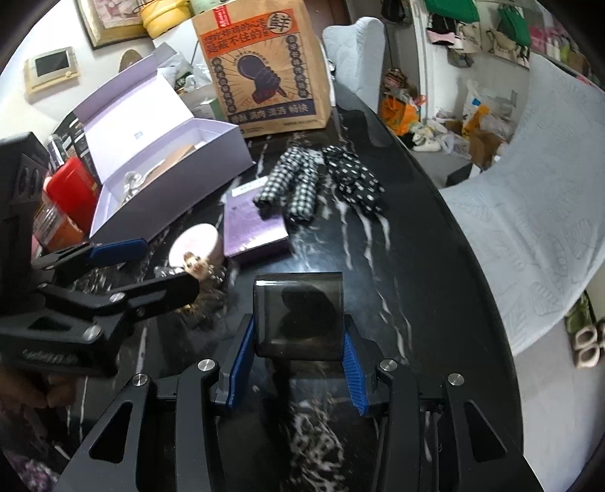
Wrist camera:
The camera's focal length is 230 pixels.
Q1. Is the surface at (484,355) more remote from the camera than the surface at (448,154)? Return a boolean.
A1. false

Q2. What's the distance to the surface at (163,295) from the camera position? Report lengths in cm.
A2. 10.2cm

Q3. How far does the surface at (487,166) lie from the point of view of this shot? Report lengths in cm.
A3. 106.4cm

Q4. Give the 3D distance separating the surface at (487,166) and the surface at (405,198). Report lengths in cm.
A4. 154.8cm

Q5. the depth at the surface at (220,313)? Report lengths in cm.
A5. 15.9cm

